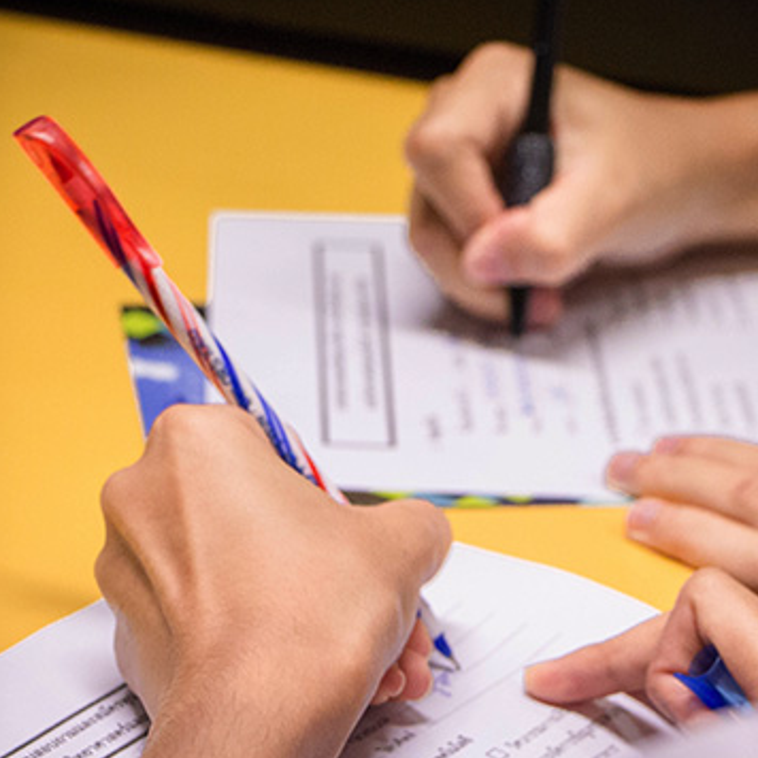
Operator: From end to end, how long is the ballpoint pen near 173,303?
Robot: About 14.9 centimeters.
